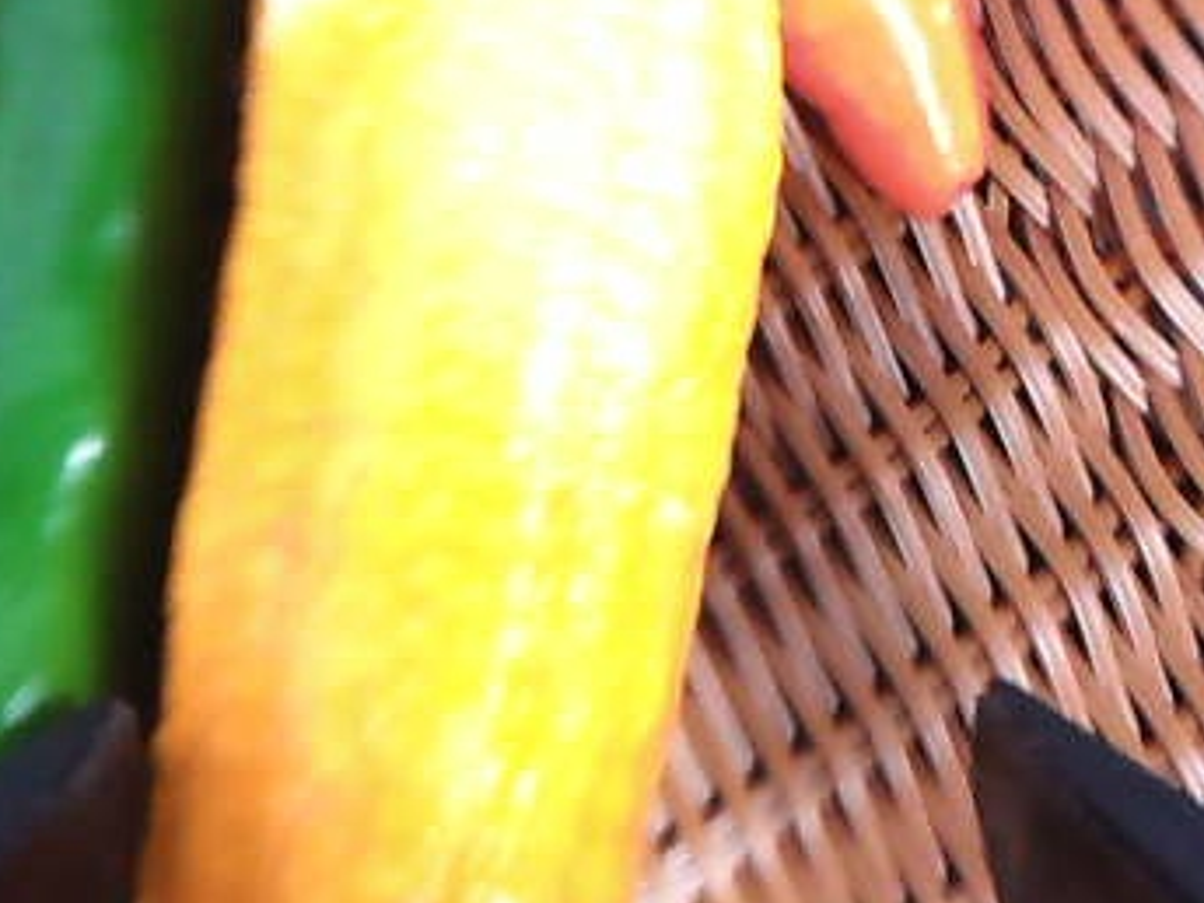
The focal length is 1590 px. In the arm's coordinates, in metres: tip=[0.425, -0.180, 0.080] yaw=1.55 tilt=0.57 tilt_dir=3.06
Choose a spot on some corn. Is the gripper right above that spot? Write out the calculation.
Corn: pixel (470, 456)
Going straight down, the gripper lands at: (574, 734)
Offset right in the picture: about -0.007 m
Offset up in the picture: about 0.021 m
Picture right, in the arm's axes = (cos(yaw), sin(yaw)) = (cos(1.55), sin(1.55)) = (0.021, 1.000)
Picture up, in the arm's axes = (-sin(yaw), cos(yaw)) = (-1.000, 0.021)
Move = offset right * picture right + offset up * picture up = -0.007 * (0.021, 1.000) + 0.021 * (-1.000, 0.021) = (-0.021, -0.007) m
New position = tip + move = (0.425, -0.180) + (-0.021, -0.007) = (0.404, -0.187) m
Distance to move = sqrt((-0.021)^2 + (-0.007)^2) = 0.022 m
Lined up (within 0.02 m)? 0.022 >= 0.02, so no
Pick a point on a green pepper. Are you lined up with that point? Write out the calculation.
Green pepper: pixel (12, 281)
Going straight down, the gripper lands at: (574, 734)
Offset right in the picture: about -0.046 m
Offset up in the picture: about 0.037 m
Picture right, in the arm's axes = (cos(yaw), sin(yaw)) = (cos(1.55), sin(1.55)) = (0.021, 1.000)
Picture up, in the arm's axes = (-sin(yaw), cos(yaw)) = (-1.000, 0.021)
Move = offset right * picture right + offset up * picture up = -0.046 * (0.021, 1.000) + 0.037 * (-1.000, 0.021) = (-0.038, -0.045) m
New position = tip + move = (0.425, -0.180) + (-0.038, -0.045) = (0.387, -0.225) m
Distance to move = sqrt((-0.038)^2 + (-0.045)^2) = 0.059 m
Lined up (within 0.02 m)? 0.059 >= 0.02, so no
